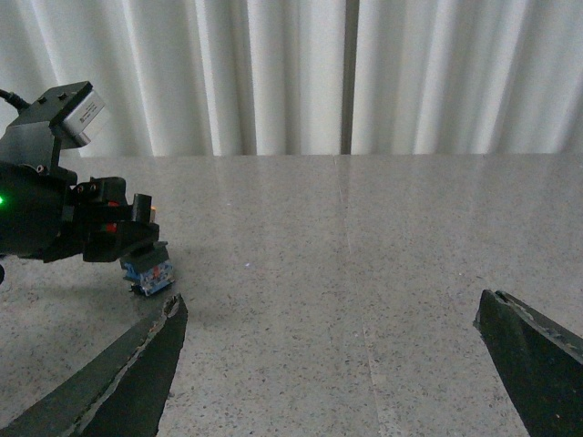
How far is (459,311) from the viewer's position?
0.320m

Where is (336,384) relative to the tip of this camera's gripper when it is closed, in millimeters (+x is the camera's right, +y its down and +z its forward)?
(24, 94, 159)

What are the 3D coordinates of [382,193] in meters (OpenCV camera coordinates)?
(0.131, -0.043, 0.526)

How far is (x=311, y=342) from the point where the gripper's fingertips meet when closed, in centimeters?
20.5

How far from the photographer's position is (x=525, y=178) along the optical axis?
0.566 m

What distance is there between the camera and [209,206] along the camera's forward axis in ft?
1.620

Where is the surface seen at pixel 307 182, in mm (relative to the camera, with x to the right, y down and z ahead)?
(24, -62, 559)

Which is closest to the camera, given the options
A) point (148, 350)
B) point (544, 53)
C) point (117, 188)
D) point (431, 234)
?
point (148, 350)

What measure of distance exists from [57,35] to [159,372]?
69.4 centimetres

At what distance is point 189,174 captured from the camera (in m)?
0.590

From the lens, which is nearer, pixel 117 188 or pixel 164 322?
pixel 164 322

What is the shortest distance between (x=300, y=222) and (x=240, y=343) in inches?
7.79

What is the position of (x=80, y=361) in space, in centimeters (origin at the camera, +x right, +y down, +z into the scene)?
(-16.3, 10.7, 27.7)

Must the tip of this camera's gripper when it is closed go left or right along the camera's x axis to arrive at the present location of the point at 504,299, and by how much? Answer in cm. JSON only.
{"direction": "right", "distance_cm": 4.6}

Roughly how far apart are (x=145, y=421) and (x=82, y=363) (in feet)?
0.800

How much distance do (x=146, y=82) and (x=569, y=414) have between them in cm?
68.6

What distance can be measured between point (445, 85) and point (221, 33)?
0.390m

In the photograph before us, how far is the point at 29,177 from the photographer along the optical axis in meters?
0.223

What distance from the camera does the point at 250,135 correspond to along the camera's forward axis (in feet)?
2.264

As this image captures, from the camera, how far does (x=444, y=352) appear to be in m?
0.282

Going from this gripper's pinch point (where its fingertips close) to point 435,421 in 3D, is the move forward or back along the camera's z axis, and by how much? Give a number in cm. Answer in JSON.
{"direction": "forward", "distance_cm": 13.5}

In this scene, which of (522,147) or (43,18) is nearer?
(43,18)

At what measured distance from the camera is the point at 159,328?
82 millimetres

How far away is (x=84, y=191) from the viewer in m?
0.262

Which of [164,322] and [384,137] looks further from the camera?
[384,137]

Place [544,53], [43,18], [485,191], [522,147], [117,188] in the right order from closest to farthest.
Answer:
[117,188] < [485,191] < [43,18] < [544,53] < [522,147]

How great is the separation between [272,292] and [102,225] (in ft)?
0.518
